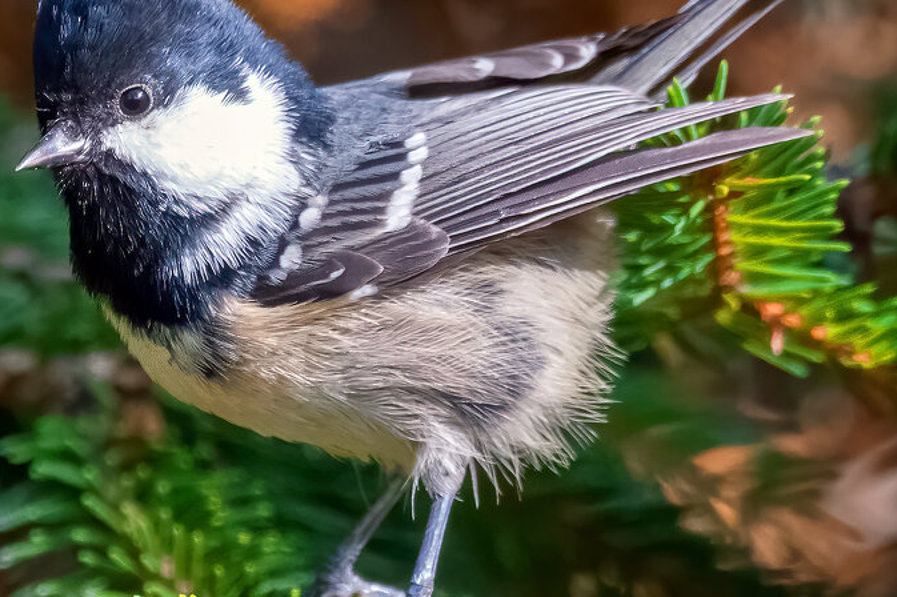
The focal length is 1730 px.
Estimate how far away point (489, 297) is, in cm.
20.3
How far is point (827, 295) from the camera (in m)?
0.19
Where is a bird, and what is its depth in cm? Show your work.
Location: (373, 217)
Edges: (24, 163), (800, 136)
Size in the image = sqrt((800 - 24)**2 + (163 - 136)**2) = 776 px
Physical size ~ 9.0 cm
Distance from the camera = focal length * physical size / size in the image = 1730 * 9.0 / 776 = 20.1 cm
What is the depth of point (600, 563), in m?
0.21
